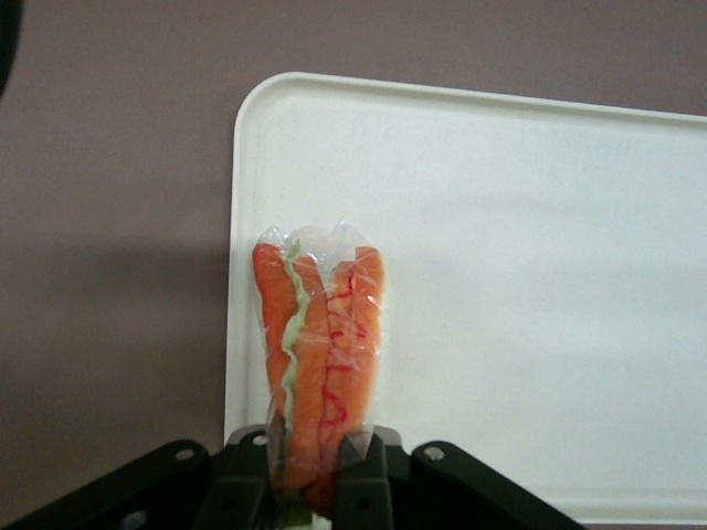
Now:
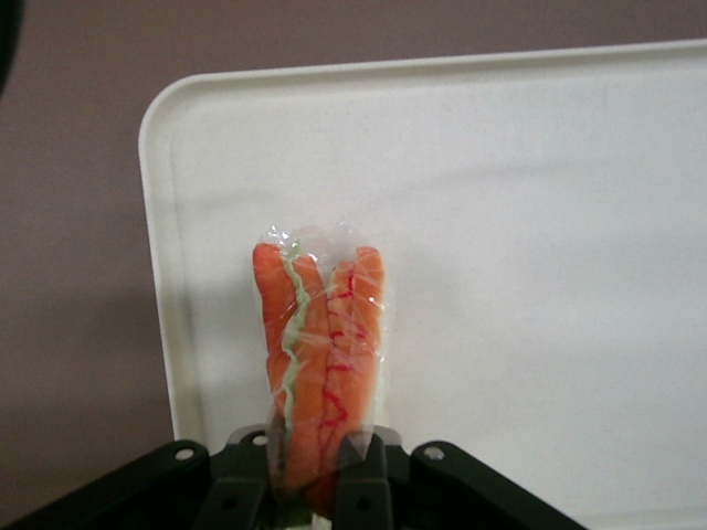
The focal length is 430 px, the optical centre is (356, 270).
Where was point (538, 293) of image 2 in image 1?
[546, 302]
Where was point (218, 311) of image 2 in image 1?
hidden
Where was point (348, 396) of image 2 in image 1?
moved
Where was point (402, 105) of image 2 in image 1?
[464, 127]
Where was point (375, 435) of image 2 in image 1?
on the gripper
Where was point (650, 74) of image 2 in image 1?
[665, 137]
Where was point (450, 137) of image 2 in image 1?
[498, 161]
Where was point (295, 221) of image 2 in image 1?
[357, 212]
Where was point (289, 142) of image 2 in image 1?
[364, 143]
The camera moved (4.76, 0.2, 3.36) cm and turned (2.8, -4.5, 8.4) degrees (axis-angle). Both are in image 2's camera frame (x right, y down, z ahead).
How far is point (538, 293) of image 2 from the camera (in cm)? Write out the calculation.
In image 1: (546, 302)
Lens distortion: small
Without the rotation = (546, 302) rotated by (-2.8, 4.5, -8.4) degrees = (593, 293)
Parallax in x = 593 − 538 = 55 px
Pixels from centre = 593 − 356 = 237 px
Depth = (focal length × move right − pixels from centre × move ahead) / parallax = (430 × 4.76 − 237 × 3.36) / 55 = (2046.8 − 796.32) / 55 = 1250.48 / 55 = 22.7 cm
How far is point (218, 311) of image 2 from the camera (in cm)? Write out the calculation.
In image 1: hidden, so can't triangulate
Depth by eye ≈ 22.3 cm
